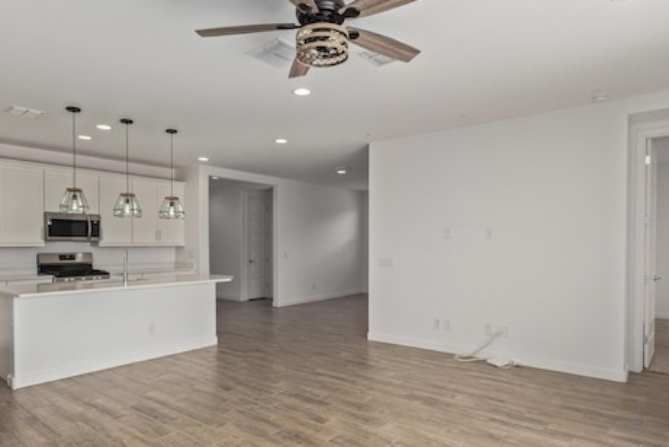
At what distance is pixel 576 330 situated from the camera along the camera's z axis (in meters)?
4.53

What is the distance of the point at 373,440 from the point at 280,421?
738 millimetres

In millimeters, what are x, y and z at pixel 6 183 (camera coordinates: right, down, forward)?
(-4450, -535, 5641)

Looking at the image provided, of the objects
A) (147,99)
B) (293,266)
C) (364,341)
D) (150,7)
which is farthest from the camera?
(293,266)

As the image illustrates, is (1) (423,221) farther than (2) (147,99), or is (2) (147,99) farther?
(1) (423,221)

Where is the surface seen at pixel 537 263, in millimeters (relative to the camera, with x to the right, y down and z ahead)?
(2209, 447, 4786)

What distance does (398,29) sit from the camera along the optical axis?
2.82 m

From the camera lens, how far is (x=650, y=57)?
335cm

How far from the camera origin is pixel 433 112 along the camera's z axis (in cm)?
467

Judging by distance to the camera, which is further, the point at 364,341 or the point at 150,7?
the point at 364,341

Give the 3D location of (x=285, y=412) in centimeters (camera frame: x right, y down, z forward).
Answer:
(-40, 153, 337)

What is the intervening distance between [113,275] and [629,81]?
7.14m

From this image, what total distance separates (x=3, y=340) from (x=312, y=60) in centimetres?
414

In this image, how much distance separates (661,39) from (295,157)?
4.80 meters

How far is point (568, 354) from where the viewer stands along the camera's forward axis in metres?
4.56

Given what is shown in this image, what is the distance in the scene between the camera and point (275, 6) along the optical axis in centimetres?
254

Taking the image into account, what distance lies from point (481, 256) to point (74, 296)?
14.8 ft

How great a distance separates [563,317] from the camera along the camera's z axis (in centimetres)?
460

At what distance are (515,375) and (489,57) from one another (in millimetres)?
3103

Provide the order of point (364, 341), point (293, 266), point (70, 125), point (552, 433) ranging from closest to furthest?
point (552, 433) → point (70, 125) → point (364, 341) → point (293, 266)

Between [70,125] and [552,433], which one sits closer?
[552,433]

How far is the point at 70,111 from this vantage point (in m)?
4.36

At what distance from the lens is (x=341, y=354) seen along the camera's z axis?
518 centimetres
